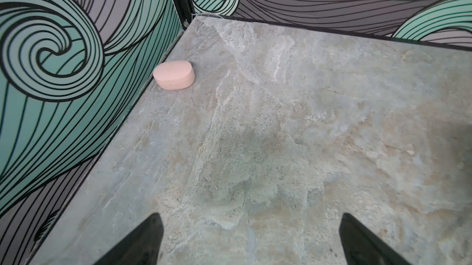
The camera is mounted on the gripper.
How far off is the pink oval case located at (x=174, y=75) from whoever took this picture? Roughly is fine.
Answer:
Approx. 28cm
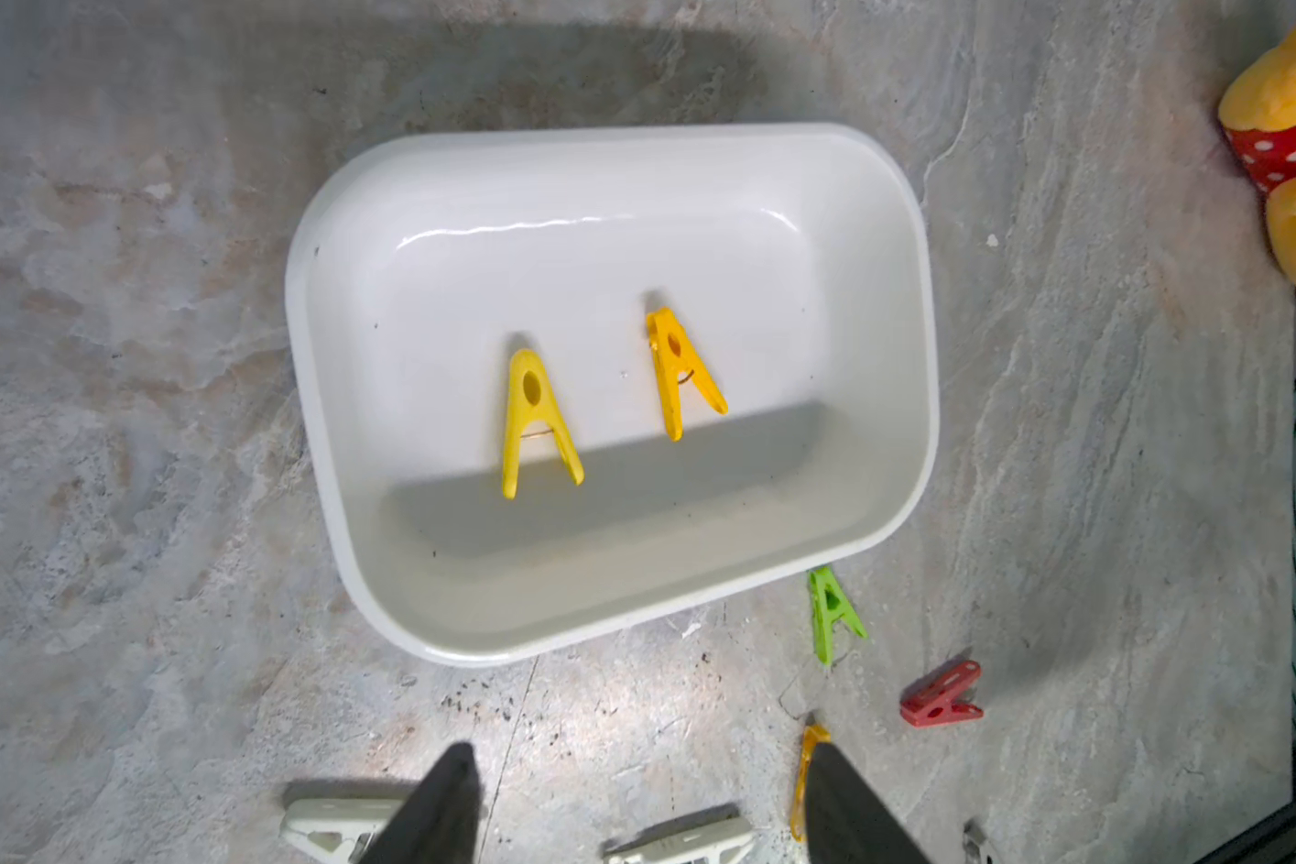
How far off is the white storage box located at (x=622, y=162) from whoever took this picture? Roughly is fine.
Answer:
Approx. 23cm
